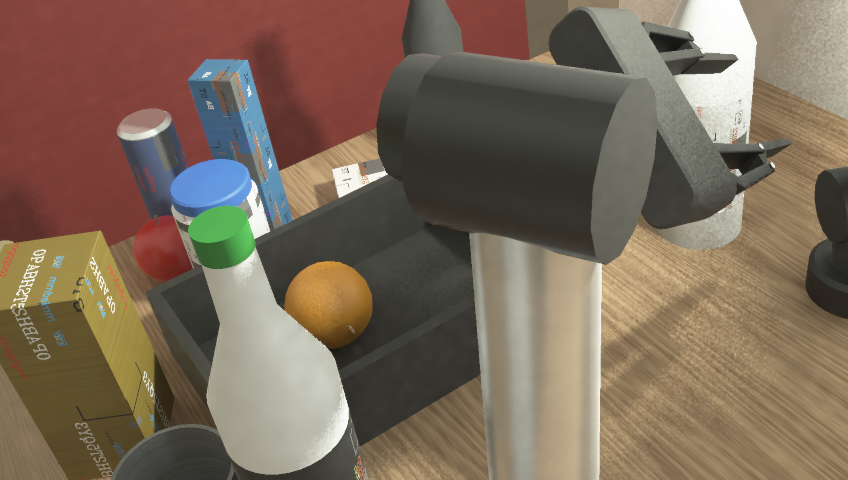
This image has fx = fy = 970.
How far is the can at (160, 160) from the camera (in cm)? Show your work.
Actual span ≈ 5.2 cm
Edges: (132, 172), (183, 152)
Span in the image = √((183 − 132)² + (172 − 152)²) = 55 px
Depth = focal length × actual span ÷ span in the image = 970 × 5.2 ÷ 55 = 91.7 cm
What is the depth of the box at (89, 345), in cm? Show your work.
Actual span ≈ 10.3 cm
Edges: (11, 380), (141, 323)
Span in the image = √((141 − 11)² + (380 − 323)²) = 142 px
Depth = focal length × actual span ÷ span in the image = 970 × 10.3 ÷ 142 = 70.4 cm
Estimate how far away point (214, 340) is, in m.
0.86
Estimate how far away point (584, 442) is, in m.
0.42
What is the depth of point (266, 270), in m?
0.86
